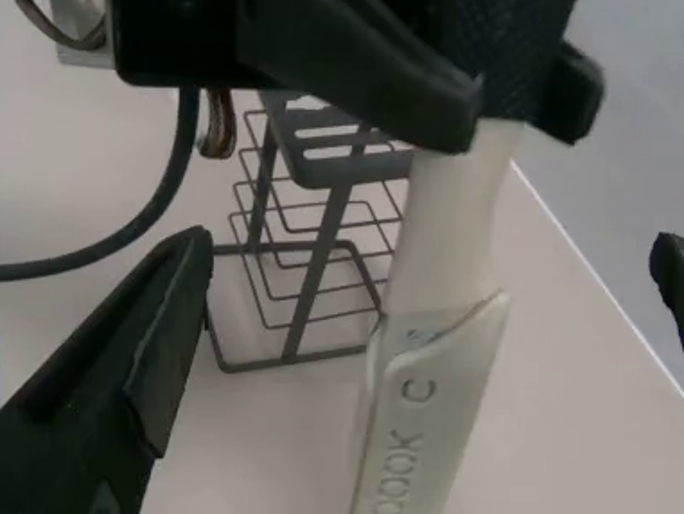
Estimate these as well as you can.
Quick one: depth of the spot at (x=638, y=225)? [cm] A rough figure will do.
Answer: I'd estimate 62 cm.
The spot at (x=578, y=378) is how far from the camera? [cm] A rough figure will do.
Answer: Roughly 57 cm from the viewpoint.
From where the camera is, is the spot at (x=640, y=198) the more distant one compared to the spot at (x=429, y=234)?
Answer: Yep.
